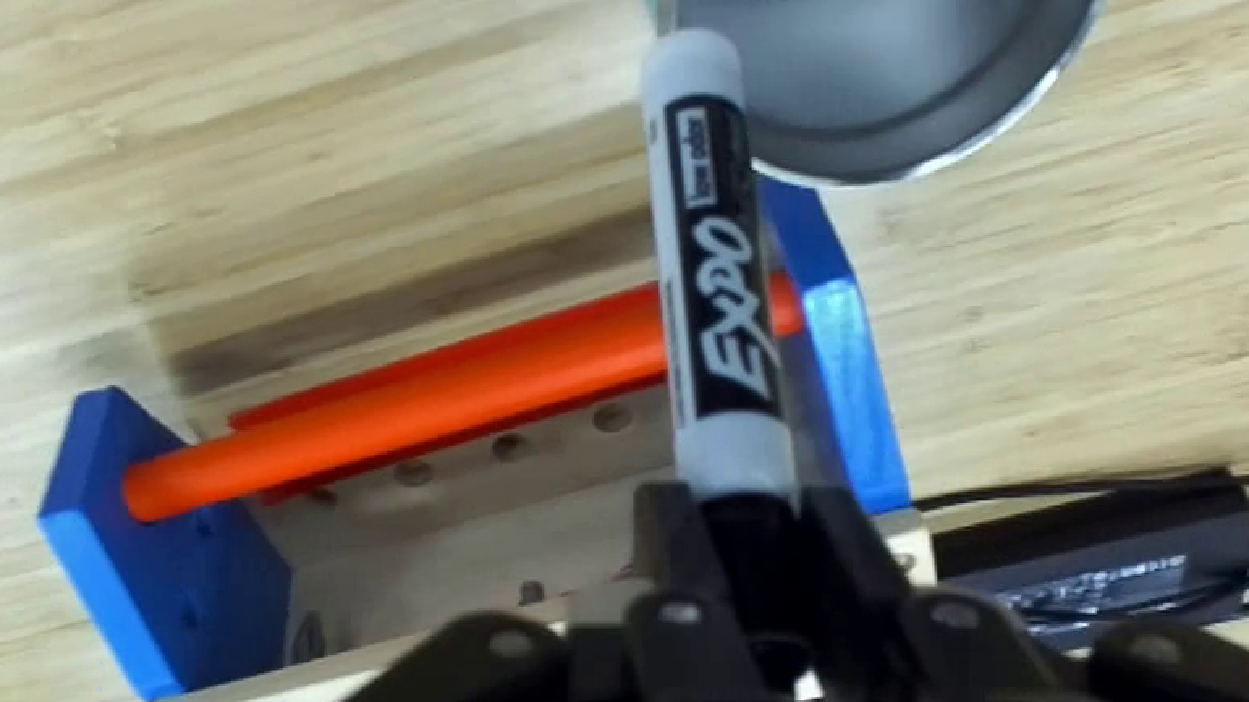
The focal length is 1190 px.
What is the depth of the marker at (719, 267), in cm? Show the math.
True size: about 1.6 cm
Edges: (658, 274), (766, 263)
Size in pixels = sqrt((766 - 658)^2 + (274 - 263)^2) = 109 px
Depth = focal length * true size / size in pixels = 1190 * 1.6 / 109 = 17.5 cm
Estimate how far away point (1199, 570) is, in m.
0.52
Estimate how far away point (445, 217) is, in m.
0.40
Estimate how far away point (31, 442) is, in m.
0.45
